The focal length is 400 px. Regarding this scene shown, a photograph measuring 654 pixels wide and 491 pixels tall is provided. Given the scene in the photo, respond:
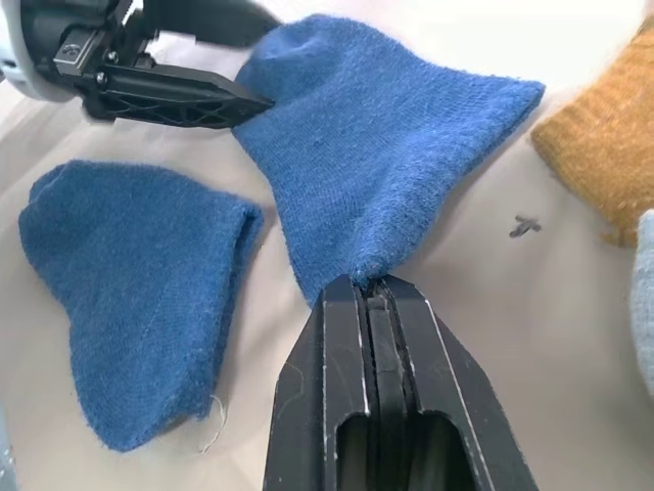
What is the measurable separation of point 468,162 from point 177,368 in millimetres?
117

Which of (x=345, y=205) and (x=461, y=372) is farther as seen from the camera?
(x=345, y=205)

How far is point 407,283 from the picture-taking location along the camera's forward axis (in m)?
0.087

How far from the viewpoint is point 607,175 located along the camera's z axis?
4.49 inches

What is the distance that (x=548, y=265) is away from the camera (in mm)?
114

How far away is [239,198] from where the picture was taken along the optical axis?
0.168 m

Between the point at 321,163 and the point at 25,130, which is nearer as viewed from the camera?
the point at 321,163

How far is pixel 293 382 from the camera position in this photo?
61 millimetres

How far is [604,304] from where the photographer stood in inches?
4.10

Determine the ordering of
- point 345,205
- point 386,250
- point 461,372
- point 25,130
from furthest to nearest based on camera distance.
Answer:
point 25,130 > point 345,205 > point 386,250 > point 461,372

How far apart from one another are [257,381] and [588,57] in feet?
0.535

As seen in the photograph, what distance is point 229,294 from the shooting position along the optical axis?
151 mm

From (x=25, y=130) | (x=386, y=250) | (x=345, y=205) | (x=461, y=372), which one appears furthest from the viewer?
(x=25, y=130)

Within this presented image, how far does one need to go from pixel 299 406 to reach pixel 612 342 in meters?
0.087

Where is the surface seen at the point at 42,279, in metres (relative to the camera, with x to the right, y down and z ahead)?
(-0.136, 0.017, 0.193)

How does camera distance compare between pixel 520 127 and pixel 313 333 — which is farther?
pixel 520 127

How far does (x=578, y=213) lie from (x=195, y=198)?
14.5 centimetres

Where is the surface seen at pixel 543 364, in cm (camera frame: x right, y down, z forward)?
(5.8, 3.1, 10.4)

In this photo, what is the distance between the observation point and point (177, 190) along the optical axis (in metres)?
0.183

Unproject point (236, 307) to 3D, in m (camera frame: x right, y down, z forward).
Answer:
(-0.033, 0.024, 0.154)

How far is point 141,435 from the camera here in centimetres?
13.4

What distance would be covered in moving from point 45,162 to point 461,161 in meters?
0.276

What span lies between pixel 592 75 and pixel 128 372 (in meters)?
0.198
